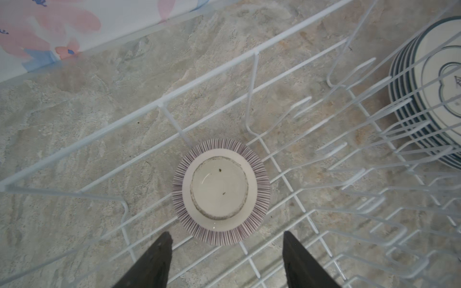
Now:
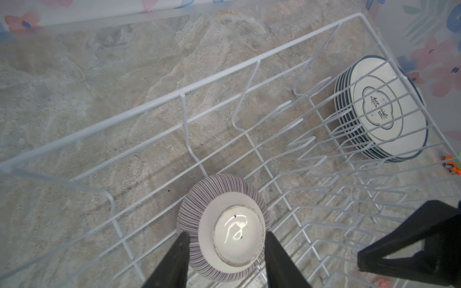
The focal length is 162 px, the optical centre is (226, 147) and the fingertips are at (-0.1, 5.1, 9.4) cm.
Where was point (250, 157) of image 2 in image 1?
[267, 164]
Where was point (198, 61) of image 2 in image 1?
[210, 61]
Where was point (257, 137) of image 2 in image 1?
[276, 140]
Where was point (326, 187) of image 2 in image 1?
[373, 206]
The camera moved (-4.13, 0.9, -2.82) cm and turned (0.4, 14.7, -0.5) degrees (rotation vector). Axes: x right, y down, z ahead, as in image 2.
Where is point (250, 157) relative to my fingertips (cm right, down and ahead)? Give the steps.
Match in image 1: (267, 164)
Lens distortion: small
Corrected for the turn = (267, 164) rotated by (-0.4, -14.7, 0.5) degrees = (224, 165)
Disparity in x = 224 - 250 = -26 px
Pixels from centre = 224 - 226 = -2 px
Depth = (focal length × move right - pixels from centre × move ahead) / disparity = (162 × (-4.13) - (-2) × (-2.82)) / (-26) = (-669.06 - 5.64) / (-26) = -674.7 / (-26) = 26.0 cm
Right of the camera ≈ 3.8 cm
Down from the camera ≈ 1.4 cm
From the fingertips = (right, down, depth) - fingertips = (3.8, 1.4, 26.0) - (-0.1, 5.1, 9.4) = (3.9, -3.7, 16.6) cm
If I closed now, would that point be between the fingertips? no
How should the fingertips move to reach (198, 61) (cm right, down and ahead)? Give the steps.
Match in image 1: (210, 61)
Lens distortion: small
Corrected for the turn = (210, 61) rotated by (-0.4, -14.7, 0.5) degrees = (167, 57)
Disparity in x = 167 - 198 = -31 px
Pixels from centre = 167 - 226 = -59 px
Depth = (focal length × move right - pixels from centre × move ahead) / disparity = (162 × (-4.13) - (-59) × (-2.82)) / (-31) = (-669.06 - 166.38) / (-31) = -835.44 / (-31) = 26.9 cm
Right of the camera ≈ -4.8 cm
Down from the camera ≈ -13.4 cm
From the fingertips = (right, down, depth) - fingertips = (-4.8, -13.4, 26.9) - (-0.1, 5.1, 9.4) = (-4.7, -18.5, 17.5) cm
If I closed now, would that point be between the fingertips? no
